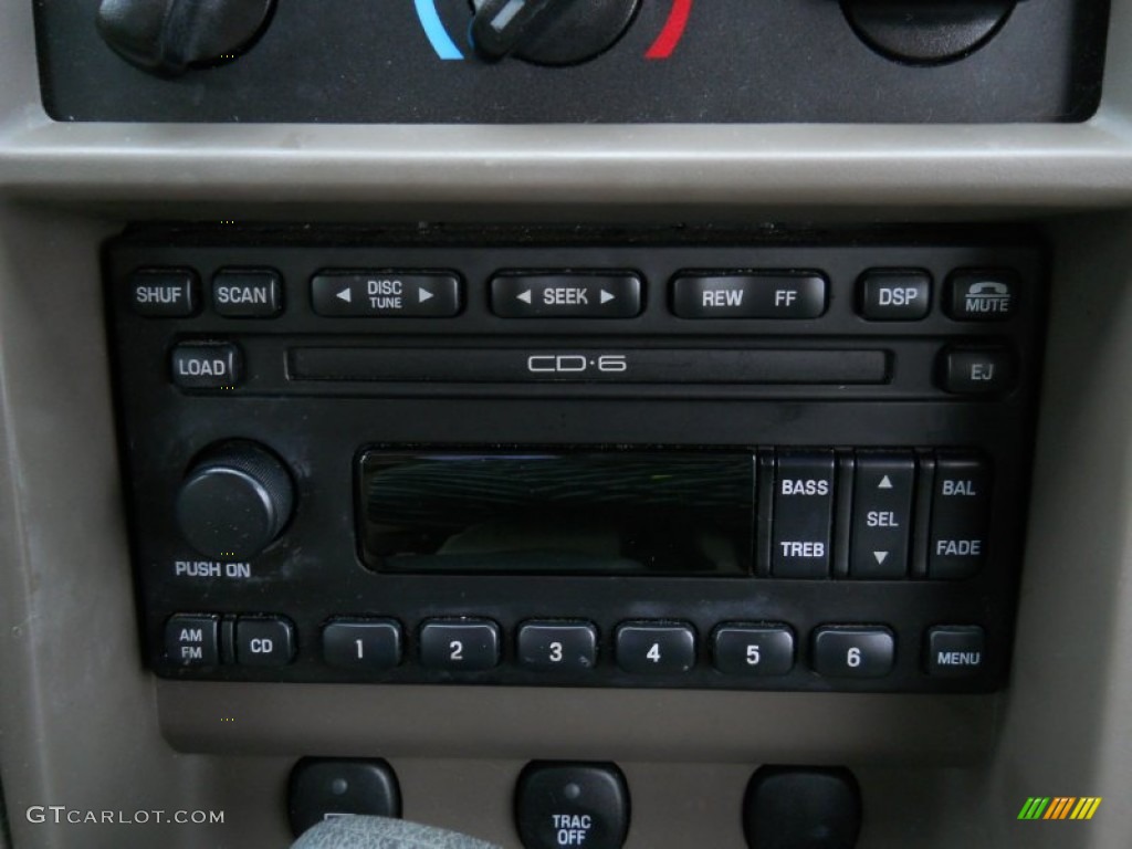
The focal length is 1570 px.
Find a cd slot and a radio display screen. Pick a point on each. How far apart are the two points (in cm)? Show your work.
Cd slot: at (600, 365), depth ≈ 33.0 cm
Radio display screen: at (557, 511), depth ≈ 34.0 cm
Gap in the image plane ≈ 3.3 cm
Depth gap = 34.0 − 33.0 = 1.0 cm
Total distance = √(gap in the image plane² + depth gap²) = √(3.3² + 1.0²) = 3.4 cm
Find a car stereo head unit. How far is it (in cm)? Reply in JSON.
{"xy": [575, 452], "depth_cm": 33.6}
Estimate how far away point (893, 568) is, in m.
0.337
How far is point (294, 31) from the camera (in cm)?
29.6
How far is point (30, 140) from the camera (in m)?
0.297
